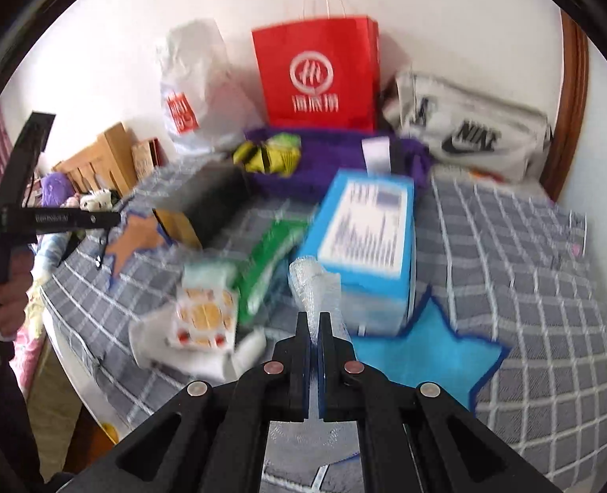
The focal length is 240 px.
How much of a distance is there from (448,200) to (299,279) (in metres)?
0.281

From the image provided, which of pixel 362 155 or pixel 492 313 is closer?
pixel 492 313

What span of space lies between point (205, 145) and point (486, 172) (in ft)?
1.965

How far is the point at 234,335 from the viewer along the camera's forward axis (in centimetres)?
18.8

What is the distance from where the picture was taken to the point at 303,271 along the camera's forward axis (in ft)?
0.482

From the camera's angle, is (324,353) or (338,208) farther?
(338,208)

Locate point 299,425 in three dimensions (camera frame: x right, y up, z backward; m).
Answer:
(-0.004, -0.133, -0.145)

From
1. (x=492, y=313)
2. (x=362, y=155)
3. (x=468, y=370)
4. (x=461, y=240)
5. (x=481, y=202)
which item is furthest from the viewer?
(x=362, y=155)

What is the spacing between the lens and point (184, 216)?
0.255m

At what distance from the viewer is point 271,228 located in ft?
0.904

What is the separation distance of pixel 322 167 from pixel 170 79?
38.5cm

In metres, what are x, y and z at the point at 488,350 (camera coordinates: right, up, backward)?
(0.156, -0.087, -0.149)

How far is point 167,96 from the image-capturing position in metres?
0.405

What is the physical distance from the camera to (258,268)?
236 millimetres

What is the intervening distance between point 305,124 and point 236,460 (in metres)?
0.527

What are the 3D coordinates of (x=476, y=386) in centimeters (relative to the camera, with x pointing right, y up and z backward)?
(13.8, -11.1, -13.4)

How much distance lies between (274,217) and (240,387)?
0.266m

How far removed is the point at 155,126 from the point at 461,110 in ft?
3.108

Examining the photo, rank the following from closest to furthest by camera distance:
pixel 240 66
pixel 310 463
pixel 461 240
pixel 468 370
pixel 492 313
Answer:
pixel 310 463, pixel 468 370, pixel 492 313, pixel 461 240, pixel 240 66

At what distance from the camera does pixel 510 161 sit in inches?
12.49

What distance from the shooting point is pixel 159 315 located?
0.615 ft

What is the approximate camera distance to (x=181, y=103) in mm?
401
